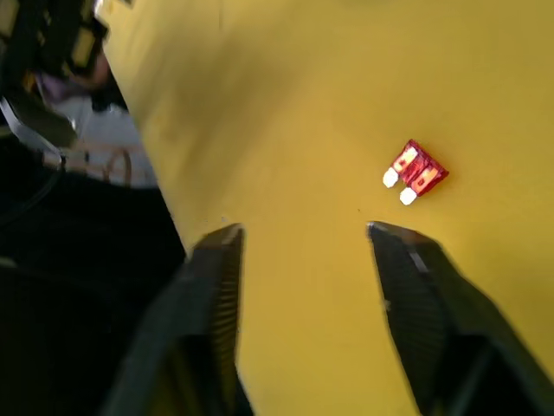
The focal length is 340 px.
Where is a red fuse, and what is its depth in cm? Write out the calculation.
Location: (414, 166)
Edges: (395, 159), (428, 190)
Span in pixels = sqrt((428 - 395)^2 + (190 - 159)^2) = 45 px
Real span ≈ 1.7 cm
Distance from the camera = focal length * real span / span in pixels = 340 * 1.7 / 45 = 12.8 cm
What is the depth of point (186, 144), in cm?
25.1
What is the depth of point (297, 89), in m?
0.18
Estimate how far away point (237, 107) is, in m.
0.21
